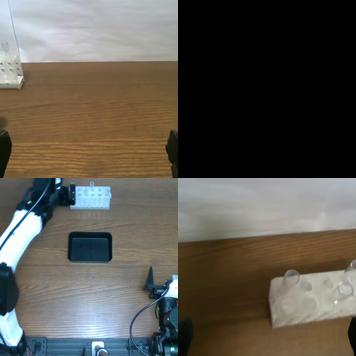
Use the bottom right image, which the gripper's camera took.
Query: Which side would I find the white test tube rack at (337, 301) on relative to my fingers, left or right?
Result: right
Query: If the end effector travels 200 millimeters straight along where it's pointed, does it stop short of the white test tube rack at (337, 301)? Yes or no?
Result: no
